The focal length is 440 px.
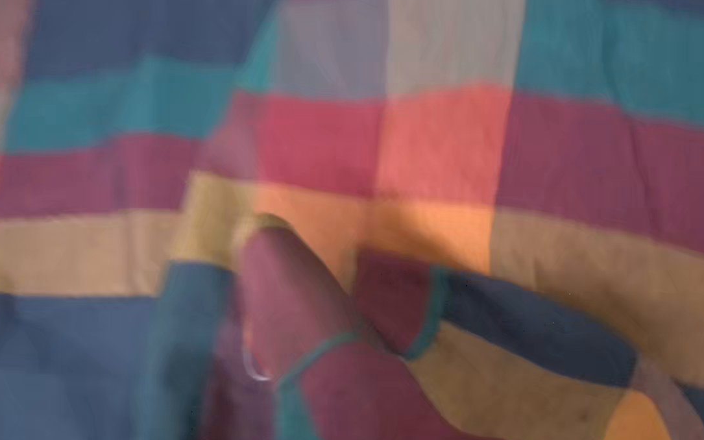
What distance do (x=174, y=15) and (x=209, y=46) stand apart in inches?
1.13

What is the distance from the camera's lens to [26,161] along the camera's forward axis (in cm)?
26.1

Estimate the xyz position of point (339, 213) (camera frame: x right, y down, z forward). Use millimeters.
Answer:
(-3, -1, 172)

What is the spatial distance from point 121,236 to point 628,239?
0.696ft

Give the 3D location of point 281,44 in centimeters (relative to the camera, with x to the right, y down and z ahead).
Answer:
(-2.5, -6.3, 19.3)

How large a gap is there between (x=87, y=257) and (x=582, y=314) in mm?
219

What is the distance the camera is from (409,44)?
6.22 inches

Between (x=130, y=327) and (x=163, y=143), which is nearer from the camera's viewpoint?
(x=130, y=327)

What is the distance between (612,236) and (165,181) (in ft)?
0.622

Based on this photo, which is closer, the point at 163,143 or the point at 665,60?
the point at 665,60

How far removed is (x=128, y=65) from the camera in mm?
257

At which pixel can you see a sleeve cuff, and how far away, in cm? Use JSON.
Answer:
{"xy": [302, 313], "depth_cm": 10.4}

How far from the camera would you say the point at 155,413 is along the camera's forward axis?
5.81 inches

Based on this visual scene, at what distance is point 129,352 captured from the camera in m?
0.206

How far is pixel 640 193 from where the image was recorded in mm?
116

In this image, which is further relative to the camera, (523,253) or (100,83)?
(100,83)

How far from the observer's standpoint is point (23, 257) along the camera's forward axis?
24.4cm

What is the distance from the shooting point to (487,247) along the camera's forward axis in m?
0.127
